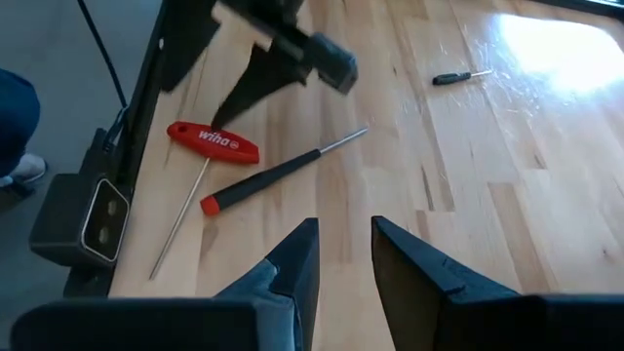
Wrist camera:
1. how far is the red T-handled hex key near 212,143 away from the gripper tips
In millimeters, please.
180 millimeters
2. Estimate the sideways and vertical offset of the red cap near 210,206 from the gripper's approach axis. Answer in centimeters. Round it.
left: 9 centimeters, then down: 5 centimeters
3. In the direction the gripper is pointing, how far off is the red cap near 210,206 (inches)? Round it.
4 inches
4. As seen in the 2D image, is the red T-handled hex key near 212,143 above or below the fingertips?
above
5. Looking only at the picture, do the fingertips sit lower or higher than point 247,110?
lower
